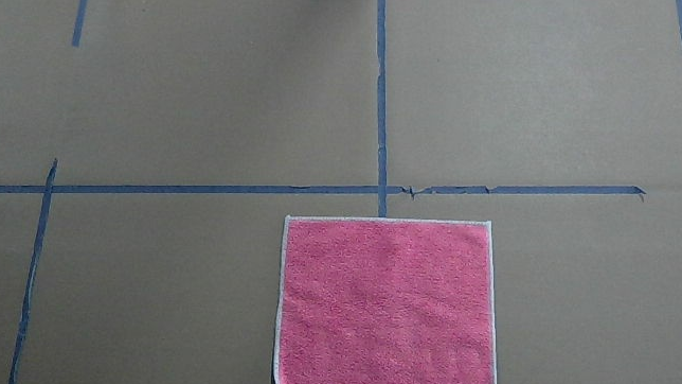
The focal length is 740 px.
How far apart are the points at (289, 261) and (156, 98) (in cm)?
28.8
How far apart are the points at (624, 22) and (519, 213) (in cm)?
32.0
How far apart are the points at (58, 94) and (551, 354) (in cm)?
68.8
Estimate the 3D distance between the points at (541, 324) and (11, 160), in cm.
66.7
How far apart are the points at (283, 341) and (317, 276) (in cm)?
8.4
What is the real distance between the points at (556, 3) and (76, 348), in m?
0.743
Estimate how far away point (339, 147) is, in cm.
91.9
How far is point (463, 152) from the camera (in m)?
0.919
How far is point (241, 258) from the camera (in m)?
0.863
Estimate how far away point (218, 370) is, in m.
0.817
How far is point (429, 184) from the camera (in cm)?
89.8
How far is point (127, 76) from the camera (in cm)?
94.7
